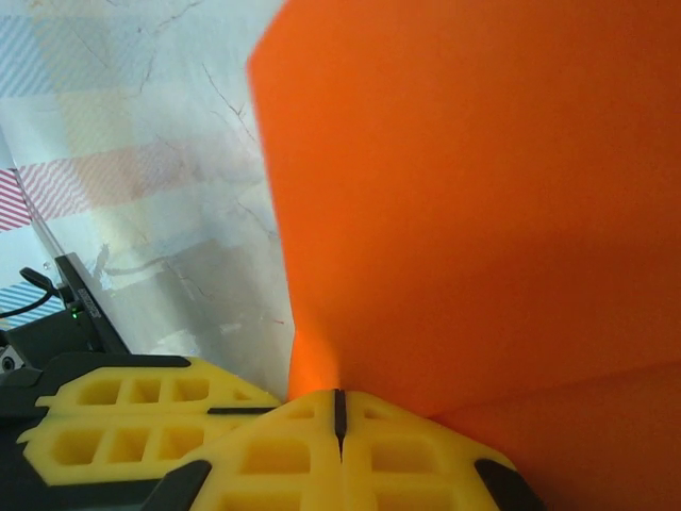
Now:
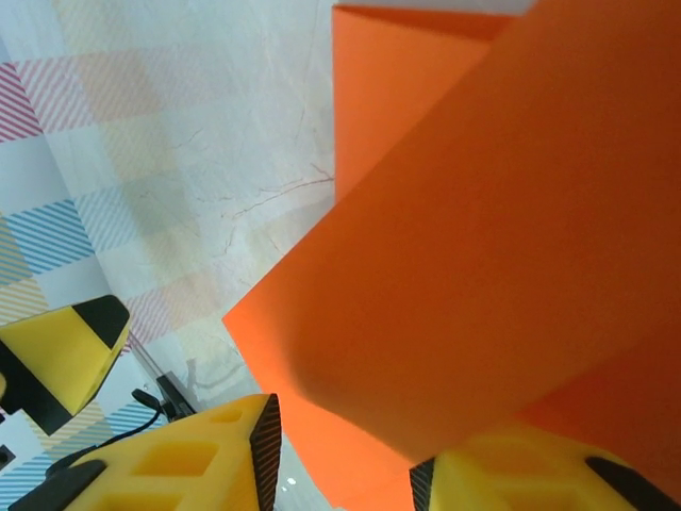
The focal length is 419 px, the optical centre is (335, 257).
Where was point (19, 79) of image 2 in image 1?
out of view
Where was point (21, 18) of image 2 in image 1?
out of view
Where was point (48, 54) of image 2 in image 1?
out of view
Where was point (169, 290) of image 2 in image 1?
[81, 155]
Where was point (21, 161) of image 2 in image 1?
out of view
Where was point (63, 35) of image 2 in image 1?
out of view
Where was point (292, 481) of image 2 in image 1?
hidden
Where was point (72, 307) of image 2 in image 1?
out of view
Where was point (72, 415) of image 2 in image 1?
out of view
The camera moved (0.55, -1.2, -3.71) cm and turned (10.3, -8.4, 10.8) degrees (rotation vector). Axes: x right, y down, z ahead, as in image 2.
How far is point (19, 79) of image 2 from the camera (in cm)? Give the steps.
Match in image 1: out of view, so can't triangulate
Estimated depth: about 47.6 cm
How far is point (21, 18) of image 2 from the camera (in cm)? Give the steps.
Match in image 1: out of view, so can't triangulate
Estimated depth: about 32.4 cm
